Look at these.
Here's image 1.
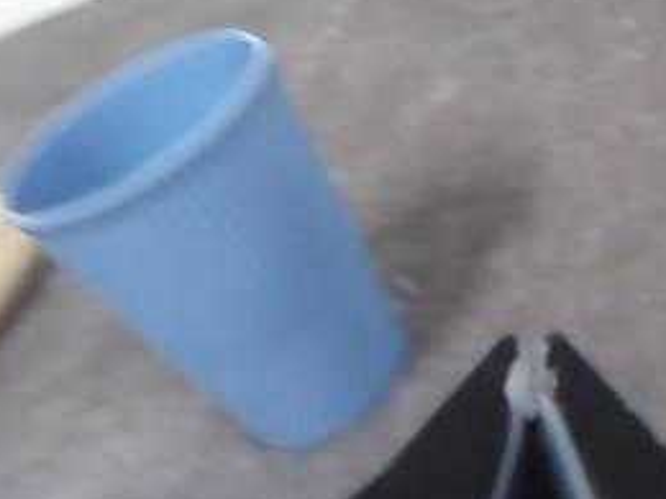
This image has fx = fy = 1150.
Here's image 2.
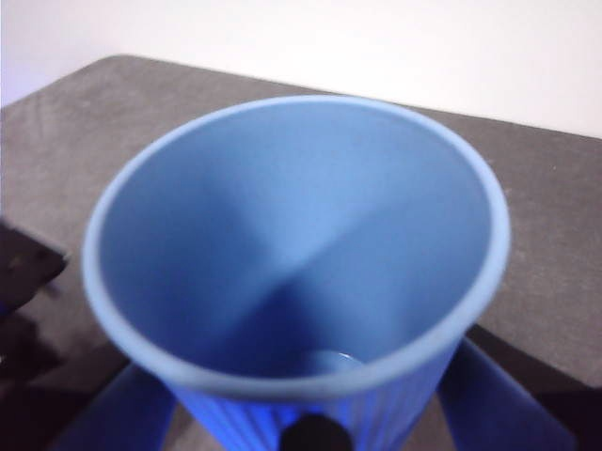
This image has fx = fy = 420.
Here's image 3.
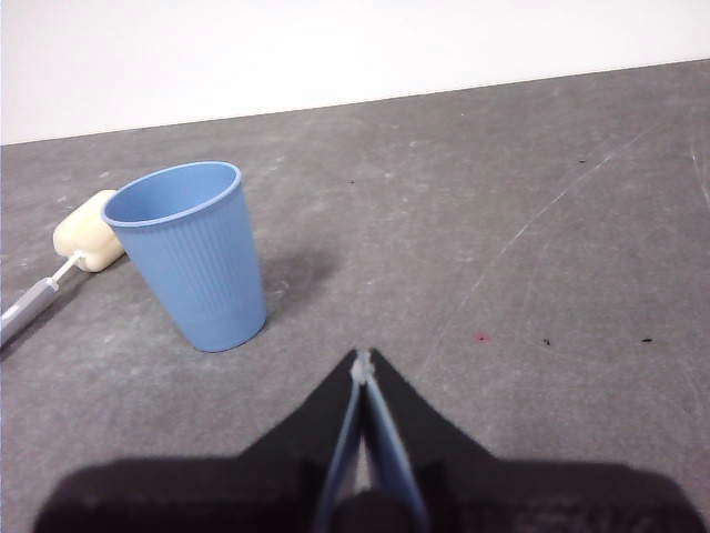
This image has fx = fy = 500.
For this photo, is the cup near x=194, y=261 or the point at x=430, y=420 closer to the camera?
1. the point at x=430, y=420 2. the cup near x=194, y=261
1.
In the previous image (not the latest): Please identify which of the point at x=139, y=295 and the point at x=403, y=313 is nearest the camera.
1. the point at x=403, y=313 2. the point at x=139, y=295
2.
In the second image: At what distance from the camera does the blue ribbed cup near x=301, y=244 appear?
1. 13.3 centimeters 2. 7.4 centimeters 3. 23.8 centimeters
1.
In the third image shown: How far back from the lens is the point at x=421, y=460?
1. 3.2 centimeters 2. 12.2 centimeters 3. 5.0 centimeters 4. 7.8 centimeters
4.
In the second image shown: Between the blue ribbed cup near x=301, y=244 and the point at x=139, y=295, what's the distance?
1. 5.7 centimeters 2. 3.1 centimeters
1.
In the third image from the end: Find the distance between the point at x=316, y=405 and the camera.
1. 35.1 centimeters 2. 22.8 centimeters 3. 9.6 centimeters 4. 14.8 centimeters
1.
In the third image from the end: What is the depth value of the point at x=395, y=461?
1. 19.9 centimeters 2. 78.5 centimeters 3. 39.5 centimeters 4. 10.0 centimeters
4.
